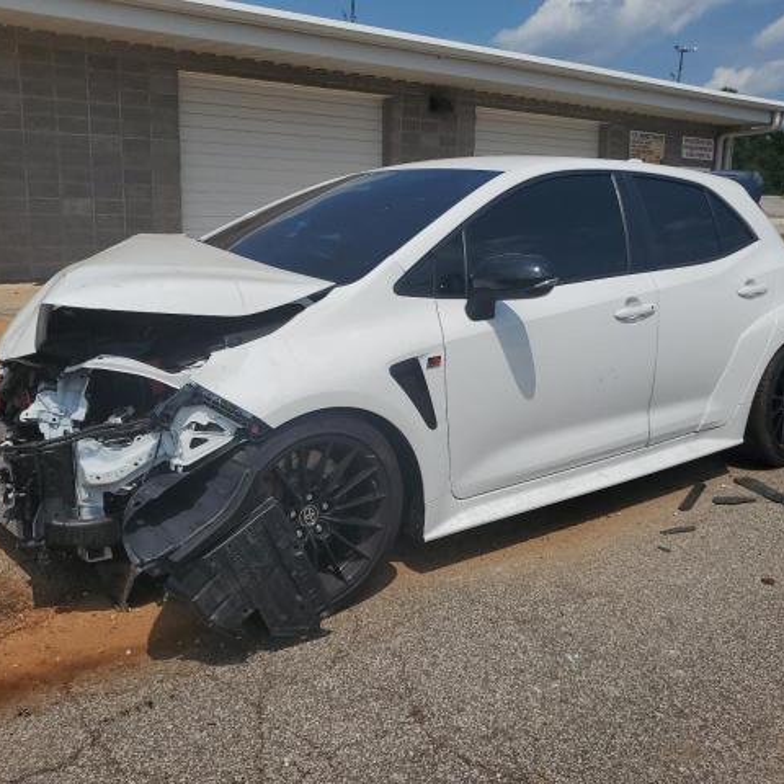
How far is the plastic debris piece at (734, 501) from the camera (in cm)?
473.4
